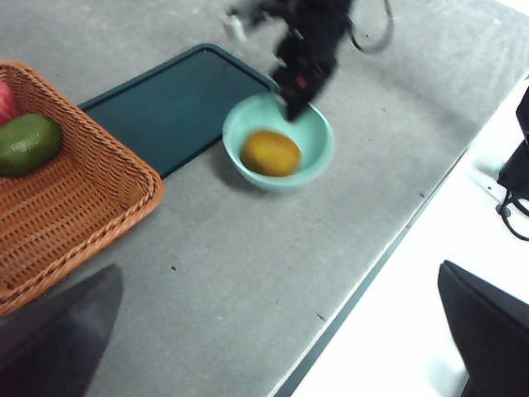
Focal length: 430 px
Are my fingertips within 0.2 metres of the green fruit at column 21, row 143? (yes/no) No
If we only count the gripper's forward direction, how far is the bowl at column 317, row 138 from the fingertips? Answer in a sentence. Along the tool axis, the bowl at column 317, row 138 sits beyond the tool tip by 0.401 metres.
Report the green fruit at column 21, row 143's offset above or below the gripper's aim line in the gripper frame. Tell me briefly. Go 0.058 metres down.
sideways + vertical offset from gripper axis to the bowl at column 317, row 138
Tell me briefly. You'd move 0.043 metres right and 0.075 metres down.
